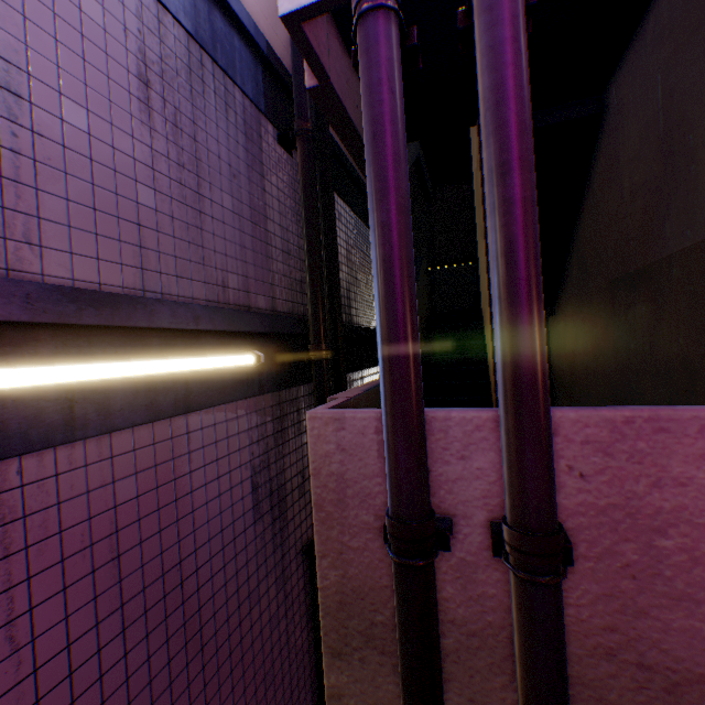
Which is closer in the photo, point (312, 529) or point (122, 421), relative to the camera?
point (122, 421)

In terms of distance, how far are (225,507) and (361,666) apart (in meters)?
1.43

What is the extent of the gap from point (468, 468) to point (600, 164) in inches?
176

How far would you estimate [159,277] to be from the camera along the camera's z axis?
2344 mm

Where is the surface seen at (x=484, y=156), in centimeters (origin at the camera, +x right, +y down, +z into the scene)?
(58, -85, 154)

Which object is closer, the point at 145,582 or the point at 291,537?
the point at 145,582

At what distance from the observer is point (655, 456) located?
1678mm

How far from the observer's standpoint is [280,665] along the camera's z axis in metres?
3.40

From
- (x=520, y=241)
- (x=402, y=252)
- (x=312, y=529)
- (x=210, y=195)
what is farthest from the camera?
(x=312, y=529)

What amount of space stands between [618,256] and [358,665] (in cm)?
461

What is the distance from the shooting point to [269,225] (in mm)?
3701

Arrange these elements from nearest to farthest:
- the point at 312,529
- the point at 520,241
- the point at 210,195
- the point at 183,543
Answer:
1. the point at 520,241
2. the point at 183,543
3. the point at 210,195
4. the point at 312,529

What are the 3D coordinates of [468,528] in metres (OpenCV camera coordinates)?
(0.65, 0.98, 1.96)

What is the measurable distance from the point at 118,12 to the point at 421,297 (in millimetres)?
5905

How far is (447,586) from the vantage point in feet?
6.59

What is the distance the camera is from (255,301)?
337 centimetres

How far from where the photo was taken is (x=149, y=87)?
236 cm

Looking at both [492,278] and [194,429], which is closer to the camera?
[492,278]

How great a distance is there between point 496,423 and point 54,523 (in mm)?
2256

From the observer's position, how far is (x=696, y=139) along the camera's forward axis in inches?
100.0

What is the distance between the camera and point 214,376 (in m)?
2.76

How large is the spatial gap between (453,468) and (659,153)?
331 centimetres

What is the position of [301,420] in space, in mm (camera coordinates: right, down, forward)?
(-596, 788, 4102)
